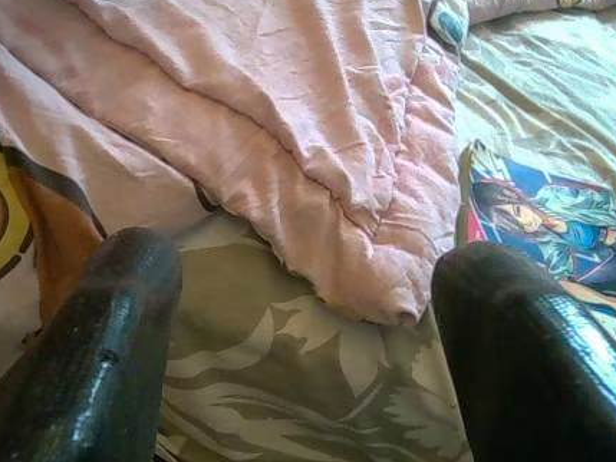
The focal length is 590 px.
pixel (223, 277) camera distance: 35 centimeters
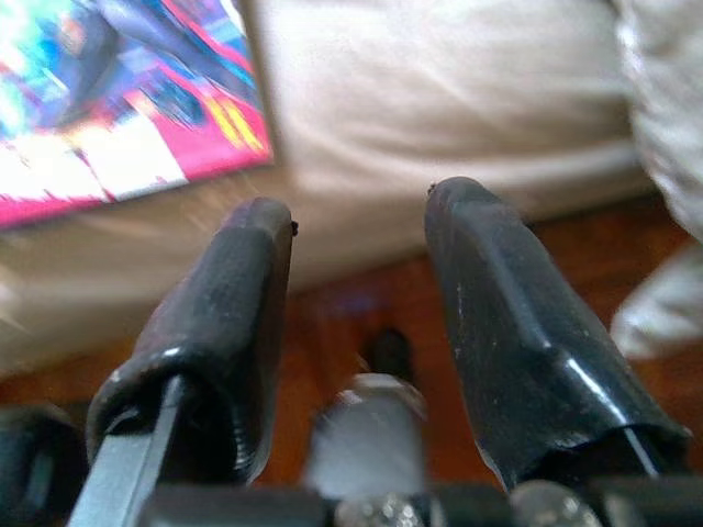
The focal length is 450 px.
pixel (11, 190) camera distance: 27 centimeters
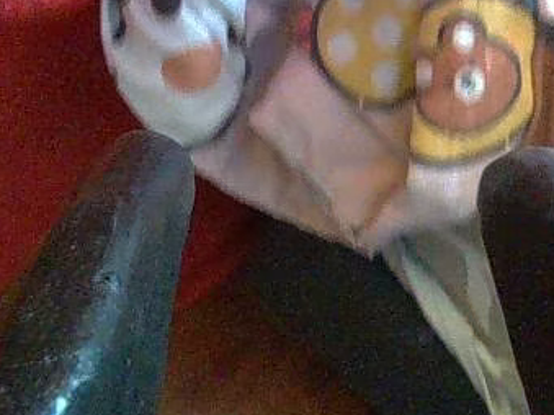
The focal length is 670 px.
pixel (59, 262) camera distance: 7 centimeters
